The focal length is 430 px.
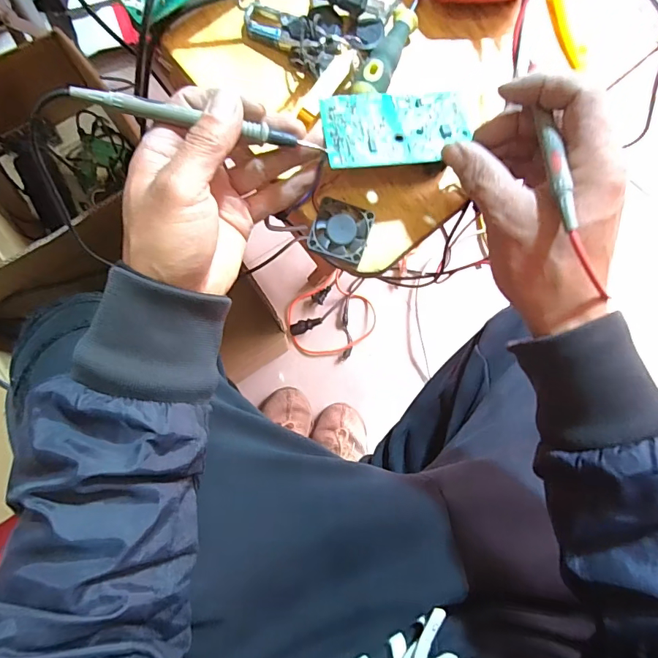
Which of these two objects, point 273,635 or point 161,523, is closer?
point 161,523

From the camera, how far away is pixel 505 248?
0.246 metres

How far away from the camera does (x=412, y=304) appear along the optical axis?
33.80 inches

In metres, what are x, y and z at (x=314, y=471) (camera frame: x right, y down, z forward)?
(-0.012, 0.118, 0.354)

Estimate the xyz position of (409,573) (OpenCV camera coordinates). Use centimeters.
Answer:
(6.5, 19.6, 34.2)

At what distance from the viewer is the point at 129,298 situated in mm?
243

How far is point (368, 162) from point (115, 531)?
0.877 ft

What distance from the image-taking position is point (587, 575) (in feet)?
0.825

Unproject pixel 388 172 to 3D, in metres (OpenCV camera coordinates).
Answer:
(0.044, -0.116, 0.317)

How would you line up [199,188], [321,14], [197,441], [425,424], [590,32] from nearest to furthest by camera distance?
[199,188]
[197,441]
[321,14]
[590,32]
[425,424]

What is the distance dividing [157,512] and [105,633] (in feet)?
0.231

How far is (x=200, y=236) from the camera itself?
239 millimetres

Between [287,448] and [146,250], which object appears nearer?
[146,250]

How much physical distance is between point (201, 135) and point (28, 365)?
0.670 ft

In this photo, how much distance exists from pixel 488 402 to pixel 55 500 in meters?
0.400

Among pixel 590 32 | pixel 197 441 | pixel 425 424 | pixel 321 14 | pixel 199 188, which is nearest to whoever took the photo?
pixel 199 188

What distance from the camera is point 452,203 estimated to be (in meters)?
0.315

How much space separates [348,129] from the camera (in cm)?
27.7

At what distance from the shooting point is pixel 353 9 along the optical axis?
1.014 feet

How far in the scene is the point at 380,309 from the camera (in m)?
0.858

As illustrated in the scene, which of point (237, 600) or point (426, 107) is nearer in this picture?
point (426, 107)

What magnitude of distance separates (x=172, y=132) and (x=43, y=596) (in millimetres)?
271

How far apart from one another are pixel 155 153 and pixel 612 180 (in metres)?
0.250
